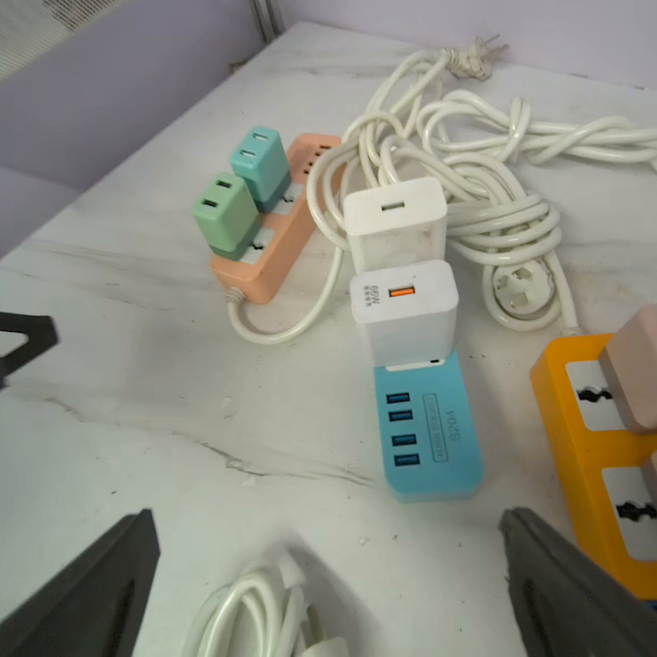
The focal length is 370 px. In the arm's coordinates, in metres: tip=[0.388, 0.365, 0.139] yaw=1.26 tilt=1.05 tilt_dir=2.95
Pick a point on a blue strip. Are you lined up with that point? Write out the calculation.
Blue strip: at (433, 432)
Spot straight below the gripper: (369, 554)
Error right in the picture ≈ 0.038 m
Error up in the picture ≈ 0.050 m
Picture right, in the arm's axes = (cos(yaw), sin(yaw)) = (cos(1.26), sin(1.26)) = (0.306, 0.952)
Picture up, in the arm's axes = (-sin(yaw), cos(yaw)) = (-0.952, 0.306)
Move = error right × picture right + error up × picture up = 0.038 × (0.306, 0.952) + 0.050 × (-0.952, 0.306) = (-0.036, 0.051) m
New position = tip + move = (0.388, 0.365) + (-0.036, 0.051) = (0.352, 0.416) m
Distance to move = √((-0.036)² + 0.051²) = 0.062 m
Lined up (within 0.02 m)? 0.062 ≥ 0.02, so no
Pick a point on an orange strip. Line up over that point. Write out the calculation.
Orange strip: at (582, 432)
Spot straight below the gripper: (369, 554)
Error right in the picture ≈ 0.108 m
Error up in the picture ≈ 0.046 m
Picture right, in the arm's axes = (cos(yaw), sin(yaw)) = (cos(1.26), sin(1.26)) = (0.306, 0.952)
Picture up, in the arm's axes = (-sin(yaw), cos(yaw)) = (-0.952, 0.306)
Move = error right × picture right + error up × picture up = 0.108 × (0.306, 0.952) + 0.046 × (-0.952, 0.306) = (-0.011, 0.117) m
New position = tip + move = (0.388, 0.365) + (-0.011, 0.117) = (0.377, 0.482) m
Distance to move = √((-0.011)² + 0.117²) = 0.118 m
Lined up before moving (within 0.02 m)? 0.118 ≥ 0.02, so no
